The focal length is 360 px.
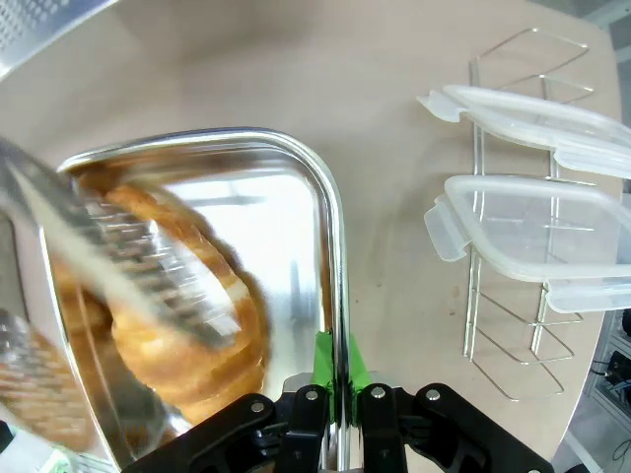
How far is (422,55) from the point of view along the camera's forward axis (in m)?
0.290

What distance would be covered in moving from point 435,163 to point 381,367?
20.8 cm

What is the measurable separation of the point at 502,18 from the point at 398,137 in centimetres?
18.0

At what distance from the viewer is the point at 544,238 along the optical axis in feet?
1.026

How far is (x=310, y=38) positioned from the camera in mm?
291

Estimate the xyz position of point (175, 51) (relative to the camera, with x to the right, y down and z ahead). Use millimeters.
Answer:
(-137, -189, 295)

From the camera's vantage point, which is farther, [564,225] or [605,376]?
[605,376]

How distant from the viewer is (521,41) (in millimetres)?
280

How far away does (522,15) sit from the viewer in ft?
0.898

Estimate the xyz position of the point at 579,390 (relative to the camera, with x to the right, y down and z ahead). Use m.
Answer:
(0.348, 0.191, 0.353)

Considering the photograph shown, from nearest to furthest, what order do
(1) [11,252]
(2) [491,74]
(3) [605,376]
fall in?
(2) [491,74]
(1) [11,252]
(3) [605,376]

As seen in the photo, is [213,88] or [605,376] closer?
[213,88]

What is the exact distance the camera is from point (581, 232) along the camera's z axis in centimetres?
30.9

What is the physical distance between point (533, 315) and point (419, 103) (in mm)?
252

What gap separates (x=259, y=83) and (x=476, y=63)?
20.7 cm

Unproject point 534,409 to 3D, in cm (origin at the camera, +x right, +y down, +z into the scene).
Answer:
(27.6, 20.6, 35.8)

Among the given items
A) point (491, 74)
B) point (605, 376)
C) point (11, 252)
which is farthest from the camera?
point (605, 376)

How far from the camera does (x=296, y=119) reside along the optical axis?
30.6cm

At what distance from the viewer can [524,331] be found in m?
0.337

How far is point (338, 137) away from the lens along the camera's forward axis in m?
0.308

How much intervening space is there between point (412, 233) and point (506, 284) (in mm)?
116

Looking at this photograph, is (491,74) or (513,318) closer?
(491,74)

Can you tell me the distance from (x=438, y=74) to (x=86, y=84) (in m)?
0.360
